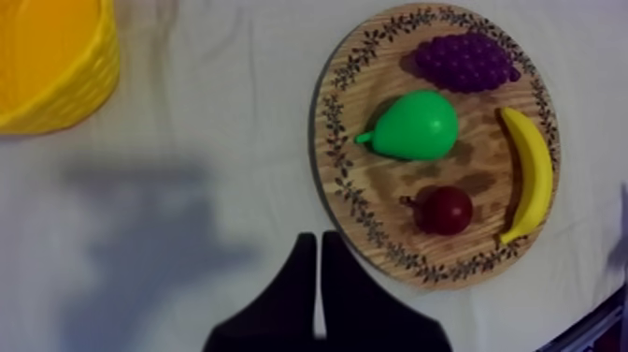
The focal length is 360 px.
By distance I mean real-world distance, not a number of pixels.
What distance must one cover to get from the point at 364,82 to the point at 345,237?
0.529ft

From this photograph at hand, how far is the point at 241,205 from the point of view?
1.149 feet

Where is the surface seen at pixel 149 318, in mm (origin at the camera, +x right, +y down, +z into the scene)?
(-171, 145, 327)

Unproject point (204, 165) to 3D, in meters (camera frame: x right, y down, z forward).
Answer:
(-0.108, -0.013, 0.348)

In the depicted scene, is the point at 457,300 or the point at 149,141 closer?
the point at 149,141

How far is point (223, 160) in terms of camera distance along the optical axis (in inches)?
13.82

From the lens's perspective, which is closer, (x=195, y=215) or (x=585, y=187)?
(x=195, y=215)

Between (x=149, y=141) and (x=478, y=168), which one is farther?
(x=478, y=168)

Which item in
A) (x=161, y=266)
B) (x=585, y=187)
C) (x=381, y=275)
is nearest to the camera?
(x=161, y=266)

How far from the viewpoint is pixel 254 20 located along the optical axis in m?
0.365

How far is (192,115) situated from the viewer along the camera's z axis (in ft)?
1.146

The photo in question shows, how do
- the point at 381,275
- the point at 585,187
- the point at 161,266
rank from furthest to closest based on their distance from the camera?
the point at 585,187 → the point at 381,275 → the point at 161,266

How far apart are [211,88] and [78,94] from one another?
0.459 feet

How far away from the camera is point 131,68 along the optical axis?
342 mm

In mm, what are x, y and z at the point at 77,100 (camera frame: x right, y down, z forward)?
(-209, -69, 265)

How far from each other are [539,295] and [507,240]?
4.60 inches

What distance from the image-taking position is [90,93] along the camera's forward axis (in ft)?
0.901

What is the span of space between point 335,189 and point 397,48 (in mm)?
173

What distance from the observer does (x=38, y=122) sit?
0.248m

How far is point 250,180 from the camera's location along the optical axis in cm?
35.4

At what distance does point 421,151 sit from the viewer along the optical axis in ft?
1.095

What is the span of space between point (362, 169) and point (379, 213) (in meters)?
0.048

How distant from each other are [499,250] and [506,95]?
0.192 m
